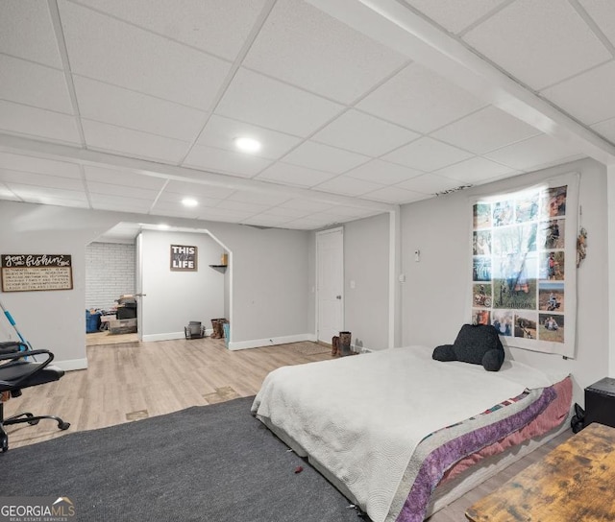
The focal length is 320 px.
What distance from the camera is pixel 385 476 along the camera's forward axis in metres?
1.78

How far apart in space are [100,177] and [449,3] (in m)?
3.34

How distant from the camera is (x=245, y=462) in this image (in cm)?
240

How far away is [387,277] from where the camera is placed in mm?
4980

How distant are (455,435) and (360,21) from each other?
2.20 meters

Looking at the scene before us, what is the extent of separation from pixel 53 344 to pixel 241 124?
14.5ft

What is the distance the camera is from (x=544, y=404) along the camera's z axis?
255 cm

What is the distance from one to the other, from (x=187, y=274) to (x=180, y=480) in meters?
5.50

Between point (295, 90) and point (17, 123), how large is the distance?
1907mm

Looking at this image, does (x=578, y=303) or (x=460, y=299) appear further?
(x=460, y=299)

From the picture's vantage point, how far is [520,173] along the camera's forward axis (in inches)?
127

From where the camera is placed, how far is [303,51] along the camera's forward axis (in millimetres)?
1459

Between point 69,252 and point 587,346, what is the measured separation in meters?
6.27

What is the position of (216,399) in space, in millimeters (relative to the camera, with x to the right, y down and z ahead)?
(-1027, 1571, 3611)

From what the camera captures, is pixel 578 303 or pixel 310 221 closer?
pixel 578 303

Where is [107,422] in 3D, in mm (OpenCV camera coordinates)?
(-1904, 1538, 3033)

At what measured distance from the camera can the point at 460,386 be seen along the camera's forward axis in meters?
2.66

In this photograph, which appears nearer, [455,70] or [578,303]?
[455,70]

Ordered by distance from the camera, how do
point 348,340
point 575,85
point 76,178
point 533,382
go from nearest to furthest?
point 575,85
point 533,382
point 76,178
point 348,340

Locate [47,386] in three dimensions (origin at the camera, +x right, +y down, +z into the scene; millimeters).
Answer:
(-3263, 1574, 4008)

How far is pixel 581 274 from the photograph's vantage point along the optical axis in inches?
113

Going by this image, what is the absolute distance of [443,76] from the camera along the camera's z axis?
4.96 feet

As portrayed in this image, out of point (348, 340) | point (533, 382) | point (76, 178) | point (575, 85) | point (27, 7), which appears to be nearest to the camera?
point (27, 7)
